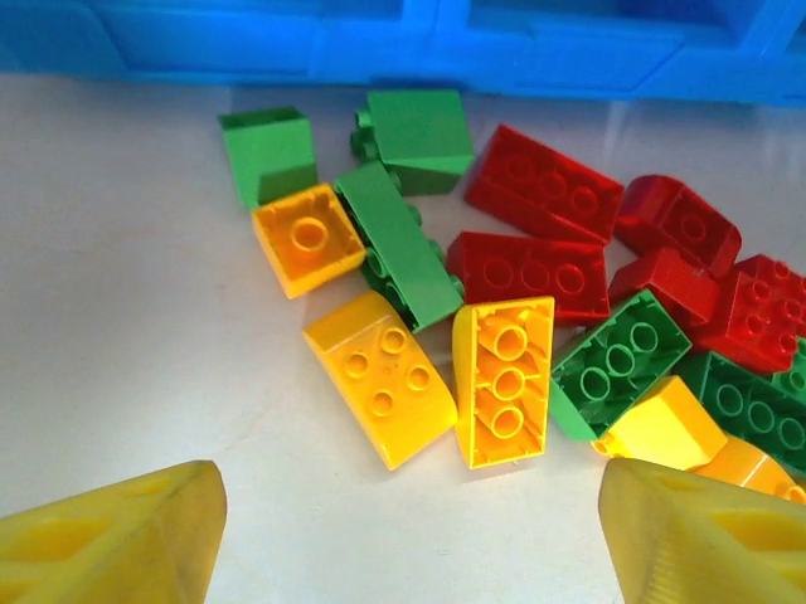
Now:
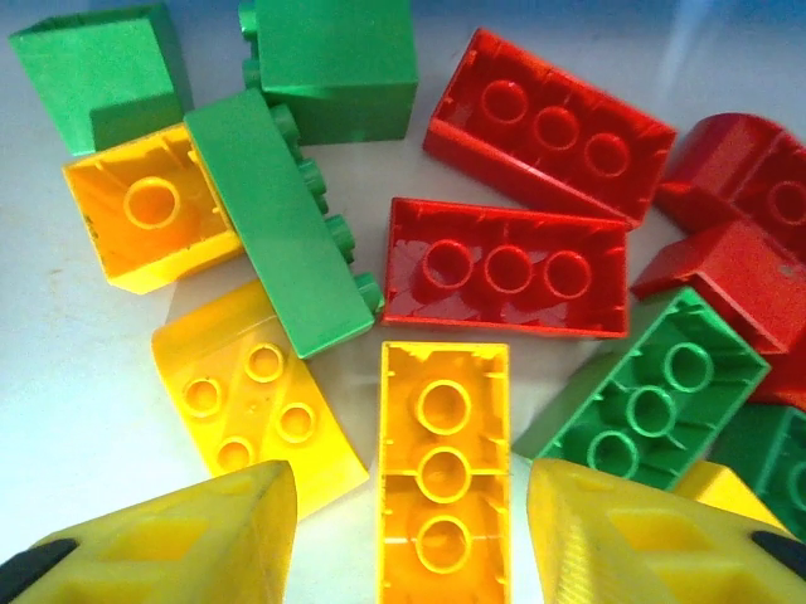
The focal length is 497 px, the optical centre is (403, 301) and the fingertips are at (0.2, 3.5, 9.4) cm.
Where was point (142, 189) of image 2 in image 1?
[301, 225]
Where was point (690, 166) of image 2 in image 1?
[633, 207]
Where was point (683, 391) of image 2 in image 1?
[640, 352]
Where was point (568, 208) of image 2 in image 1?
[566, 236]
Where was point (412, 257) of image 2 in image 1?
[476, 269]
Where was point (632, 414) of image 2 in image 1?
[608, 361]
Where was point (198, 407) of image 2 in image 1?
[354, 371]
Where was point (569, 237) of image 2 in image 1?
[569, 254]
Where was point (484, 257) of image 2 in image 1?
[519, 268]
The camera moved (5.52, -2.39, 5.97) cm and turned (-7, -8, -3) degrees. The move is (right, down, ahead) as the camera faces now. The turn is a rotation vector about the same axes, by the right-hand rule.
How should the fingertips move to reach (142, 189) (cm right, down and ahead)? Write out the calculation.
In image 1: (301, 225)
Lens distortion: small
With the camera's turn undone = (301, 225) rotated by (7, 8, 3) degrees = (376, 160)
Shift in x = 376 − 142 = 234 px
Pixels from centre = 376 − 403 = -27 px
Depth = (focal length × move right − pixels from centre × move ahead) / shift = (497 × 5.52 − (-27) × 5.97) / 234 = (2743.44 − (-161.19)) / 234 = 2904.63 / 234 = 12.4 cm
Right of the camera = (x − centre x) × depth / focal length = (142 − 403) × 12.4 / 497 = -6.5 cm
Down from the camera = (y − centre y) × depth / focal length = (189 − 301) × 12.4 / 497 = -2.8 cm
Offset = (right, down, depth) − fingertips = (-6.5, -2.8, 12.4) − (0.2, 3.5, 9.4) = (-6.7, -6.3, 3.0) cm
Would closing now pinch that exact spot? no
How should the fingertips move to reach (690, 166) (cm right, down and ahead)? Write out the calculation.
In image 1: (633, 207)
Lens distortion: small
With the camera's turn undone = (633, 207) rotated by (7, 8, 3) degrees = (740, 147)
Shift in x = 740 − 690 = 50 px
Pixels from centre = 740 − 403 = 337 px
Depth = (focal length × move right − pixels from centre × move ahead) / shift = (497 × 5.52 − 337 × 5.97) / 50 = (2743.44 − 2011.89) / 50 = 731.55 / 50 = 14.6 cm
Right of the camera = (x − centre x) × depth / focal length = (690 − 403) × 14.6 / 497 = 8.4 cm
Down from the camera = (y − centre y) × depth / focal length = (166 − 301) × 14.6 / 497 = -4.0 cm
Offset = (right, down, depth) − fingertips = (8.4, -4.0, 14.6) − (0.2, 3.5, 9.4) = (8.2, -7.5, 5.2) cm
Would closing now pinch that exact spot? no
